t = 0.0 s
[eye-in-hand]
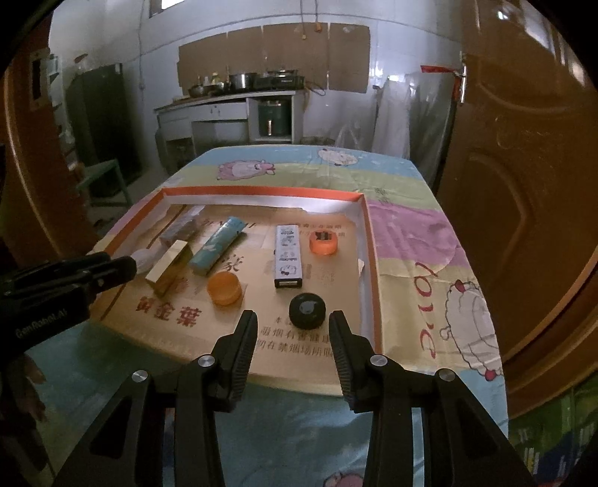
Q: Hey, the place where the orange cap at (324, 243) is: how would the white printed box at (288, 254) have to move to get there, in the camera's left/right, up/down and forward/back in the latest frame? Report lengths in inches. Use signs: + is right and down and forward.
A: 1.4, -0.5, 0.5
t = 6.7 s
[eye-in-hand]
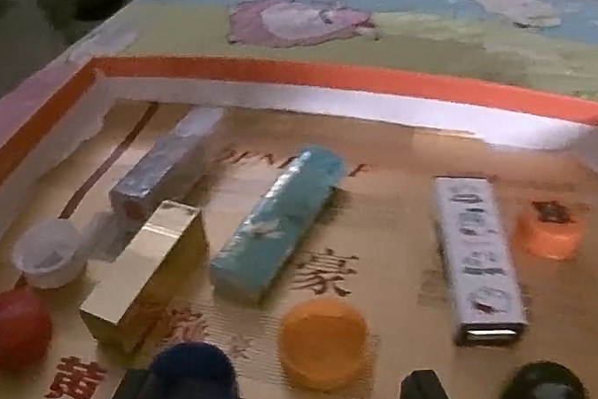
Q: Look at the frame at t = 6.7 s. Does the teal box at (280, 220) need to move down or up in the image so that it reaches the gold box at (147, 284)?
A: down
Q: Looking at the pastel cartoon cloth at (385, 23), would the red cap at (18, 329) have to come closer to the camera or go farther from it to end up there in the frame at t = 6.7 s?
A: farther
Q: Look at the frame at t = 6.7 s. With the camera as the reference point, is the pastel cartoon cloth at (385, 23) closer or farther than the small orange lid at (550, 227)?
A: farther
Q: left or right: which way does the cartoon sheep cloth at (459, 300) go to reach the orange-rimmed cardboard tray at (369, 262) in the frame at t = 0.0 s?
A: left
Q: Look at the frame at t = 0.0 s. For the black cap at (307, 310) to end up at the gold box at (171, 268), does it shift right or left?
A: left
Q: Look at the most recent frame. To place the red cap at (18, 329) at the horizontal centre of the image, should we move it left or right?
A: right
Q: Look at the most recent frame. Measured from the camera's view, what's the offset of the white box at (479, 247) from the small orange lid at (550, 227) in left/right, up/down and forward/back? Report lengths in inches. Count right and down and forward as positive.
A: -1.4, 0.3, -0.2
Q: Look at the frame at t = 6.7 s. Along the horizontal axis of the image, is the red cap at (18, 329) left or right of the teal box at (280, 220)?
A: left
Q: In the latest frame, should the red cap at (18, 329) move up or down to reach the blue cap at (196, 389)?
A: down
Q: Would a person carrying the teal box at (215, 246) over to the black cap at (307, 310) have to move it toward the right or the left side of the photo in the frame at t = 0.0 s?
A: right
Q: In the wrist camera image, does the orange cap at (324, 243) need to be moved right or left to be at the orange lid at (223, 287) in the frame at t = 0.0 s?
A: left
